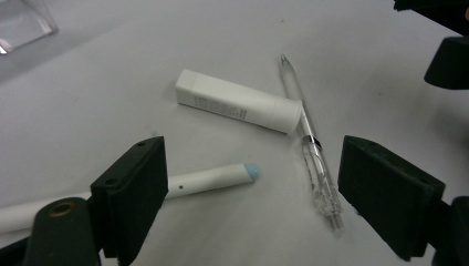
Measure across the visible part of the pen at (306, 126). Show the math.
Real size ≈ 13.9 cm
Edge pixels: (289, 62), (334, 227)
Size in the image = √((334 - 289)² + (227 - 62)²) = 171 px
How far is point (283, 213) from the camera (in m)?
0.15
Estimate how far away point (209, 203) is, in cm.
15.1
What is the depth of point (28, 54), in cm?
18.4
